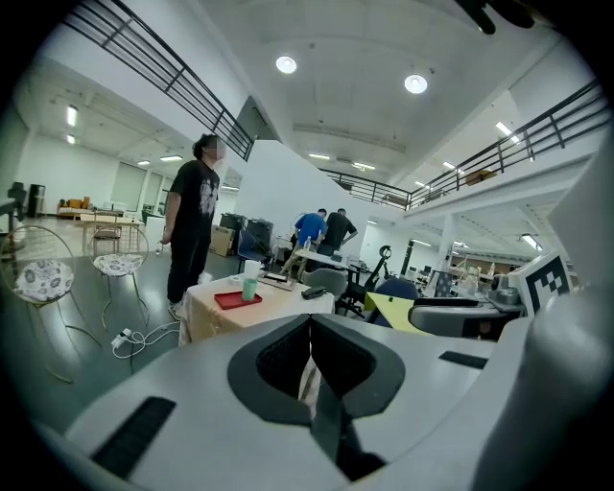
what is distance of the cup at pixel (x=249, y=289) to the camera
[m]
0.59 m
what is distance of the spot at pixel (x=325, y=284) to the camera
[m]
1.28 m
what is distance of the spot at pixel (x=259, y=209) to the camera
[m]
3.72 m
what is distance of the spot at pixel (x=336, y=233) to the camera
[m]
2.62 m
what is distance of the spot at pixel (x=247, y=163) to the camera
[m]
3.80 m
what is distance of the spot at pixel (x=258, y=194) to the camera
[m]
3.73 m
